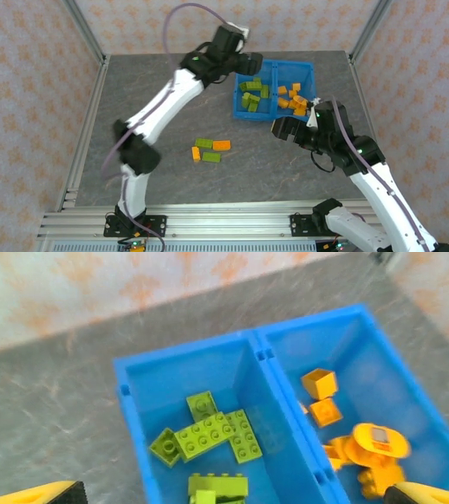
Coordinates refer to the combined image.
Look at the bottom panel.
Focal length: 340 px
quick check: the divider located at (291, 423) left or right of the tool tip Right.
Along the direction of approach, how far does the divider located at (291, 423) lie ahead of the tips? 206mm.
